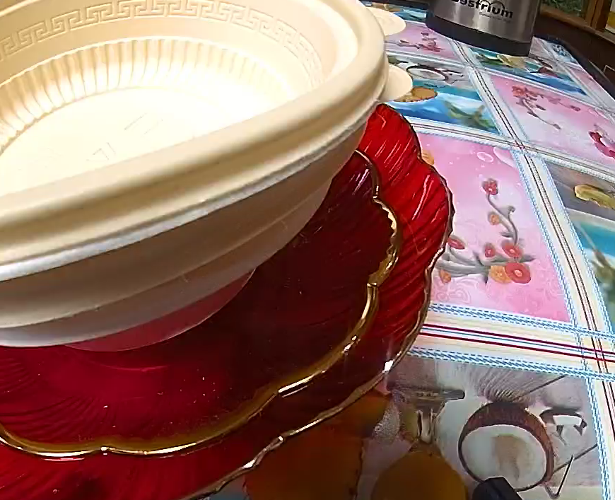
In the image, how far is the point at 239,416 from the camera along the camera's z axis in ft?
0.285

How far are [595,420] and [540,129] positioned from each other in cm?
22.6

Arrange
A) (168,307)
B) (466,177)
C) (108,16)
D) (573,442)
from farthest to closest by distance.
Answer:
1. (466,177)
2. (108,16)
3. (573,442)
4. (168,307)

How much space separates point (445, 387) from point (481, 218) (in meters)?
0.093

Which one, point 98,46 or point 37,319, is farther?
point 98,46

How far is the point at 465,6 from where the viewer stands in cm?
40.5

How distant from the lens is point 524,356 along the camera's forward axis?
0.137 m

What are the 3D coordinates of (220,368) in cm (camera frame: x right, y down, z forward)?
(-2.4, 3.2, 11.4)

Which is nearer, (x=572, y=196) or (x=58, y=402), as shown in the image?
(x=58, y=402)

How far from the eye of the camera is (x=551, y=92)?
345 millimetres

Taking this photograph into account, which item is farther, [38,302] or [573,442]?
[573,442]

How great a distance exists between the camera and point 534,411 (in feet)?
0.400

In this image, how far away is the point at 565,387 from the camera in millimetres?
129

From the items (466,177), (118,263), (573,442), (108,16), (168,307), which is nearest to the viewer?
(118,263)

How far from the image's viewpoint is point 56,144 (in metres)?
0.126

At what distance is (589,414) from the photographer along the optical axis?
0.121 m

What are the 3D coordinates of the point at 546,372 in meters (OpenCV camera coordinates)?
(0.085, 0.038, 0.133)

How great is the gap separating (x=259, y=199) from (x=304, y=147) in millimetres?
11

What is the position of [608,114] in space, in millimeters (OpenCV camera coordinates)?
(288, -152, 339)

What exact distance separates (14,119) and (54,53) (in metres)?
0.028

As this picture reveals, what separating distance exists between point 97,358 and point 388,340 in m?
0.088

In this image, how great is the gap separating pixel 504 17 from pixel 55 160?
0.465 metres

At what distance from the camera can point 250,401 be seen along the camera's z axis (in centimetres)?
9.1
